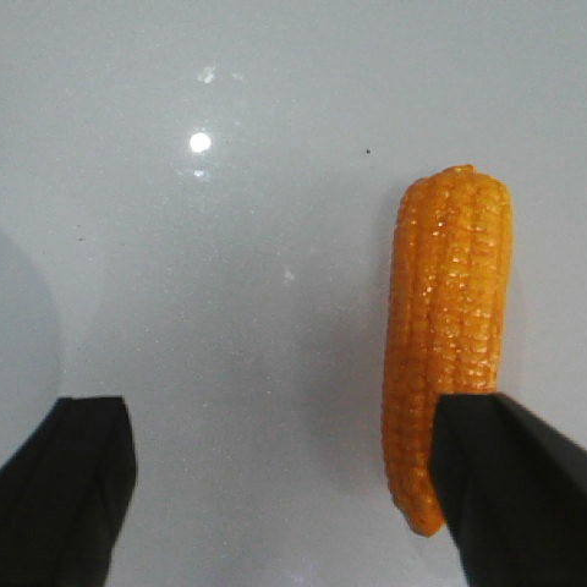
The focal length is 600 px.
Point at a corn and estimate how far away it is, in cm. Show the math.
Location: (451, 237)
Edge pixels: (386, 345), (499, 354)
Size in the image = √((499 - 386)² + (354 - 345)²) = 113 px
True size ≈ 3.9 cm
Distance = focal length · true size / size in the image = 600 · 3.9 / 113 = 20.7 cm
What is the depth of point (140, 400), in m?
0.261
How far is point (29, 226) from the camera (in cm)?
29.0
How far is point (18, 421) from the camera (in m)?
0.263
